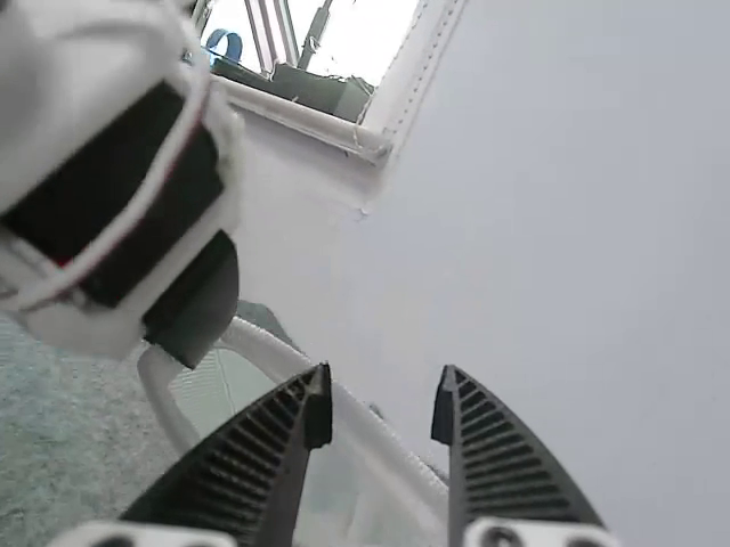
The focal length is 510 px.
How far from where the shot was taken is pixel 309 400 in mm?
113

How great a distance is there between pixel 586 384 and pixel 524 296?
0.086 meters

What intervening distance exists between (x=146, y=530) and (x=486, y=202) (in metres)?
0.439

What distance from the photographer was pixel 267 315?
62.2cm

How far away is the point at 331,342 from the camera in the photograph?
56.6 cm

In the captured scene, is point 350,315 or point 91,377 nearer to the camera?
point 91,377

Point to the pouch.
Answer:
(245,342)

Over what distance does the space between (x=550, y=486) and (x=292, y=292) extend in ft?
1.756

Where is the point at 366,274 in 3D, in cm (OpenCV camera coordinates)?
(-1.0, 0.0, 54.6)

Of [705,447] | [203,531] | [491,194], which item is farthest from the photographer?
[491,194]

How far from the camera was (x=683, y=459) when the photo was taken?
1.177 ft

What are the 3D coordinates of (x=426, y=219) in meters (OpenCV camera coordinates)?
(0.050, -0.055, 0.511)

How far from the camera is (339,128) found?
22.00 inches

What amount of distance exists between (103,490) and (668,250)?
410 mm

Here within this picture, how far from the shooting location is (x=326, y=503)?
0.374 metres

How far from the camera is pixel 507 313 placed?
1.480 ft

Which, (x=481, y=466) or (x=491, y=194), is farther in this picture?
(x=491, y=194)

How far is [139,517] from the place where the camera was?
0.075 m
